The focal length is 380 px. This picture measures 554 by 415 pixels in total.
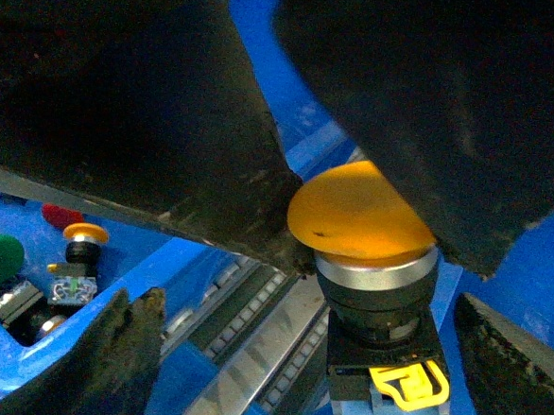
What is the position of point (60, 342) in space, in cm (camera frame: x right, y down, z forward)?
(-9.2, 5.8, 15.8)

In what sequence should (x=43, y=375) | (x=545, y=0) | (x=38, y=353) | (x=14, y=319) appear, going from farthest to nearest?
(x=14, y=319)
(x=38, y=353)
(x=43, y=375)
(x=545, y=0)

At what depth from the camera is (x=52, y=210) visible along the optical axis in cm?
33.1

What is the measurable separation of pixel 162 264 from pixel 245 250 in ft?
0.397

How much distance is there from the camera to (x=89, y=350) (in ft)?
0.241

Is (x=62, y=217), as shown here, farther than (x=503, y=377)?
Yes

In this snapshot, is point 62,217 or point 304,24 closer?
point 304,24

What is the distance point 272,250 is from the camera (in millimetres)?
95

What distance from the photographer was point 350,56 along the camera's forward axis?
4.2cm

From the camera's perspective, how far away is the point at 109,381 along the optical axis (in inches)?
2.80

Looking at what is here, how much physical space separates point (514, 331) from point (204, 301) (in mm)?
300

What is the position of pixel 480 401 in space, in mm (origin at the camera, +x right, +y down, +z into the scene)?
(48, 46, 87)

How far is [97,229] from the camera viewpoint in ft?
1.067

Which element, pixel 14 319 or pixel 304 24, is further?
pixel 14 319

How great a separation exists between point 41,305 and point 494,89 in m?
0.323

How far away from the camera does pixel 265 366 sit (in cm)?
31.0

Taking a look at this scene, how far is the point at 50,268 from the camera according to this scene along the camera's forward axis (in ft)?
0.981

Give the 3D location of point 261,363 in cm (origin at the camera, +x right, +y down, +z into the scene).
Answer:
(-1.3, 13.0, 31.0)

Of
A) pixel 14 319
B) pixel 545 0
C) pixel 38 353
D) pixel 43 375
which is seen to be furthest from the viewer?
pixel 14 319

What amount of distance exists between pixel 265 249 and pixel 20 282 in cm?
27.8

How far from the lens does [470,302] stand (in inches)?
3.58

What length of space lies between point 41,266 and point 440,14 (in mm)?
359

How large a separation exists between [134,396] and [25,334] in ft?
0.789
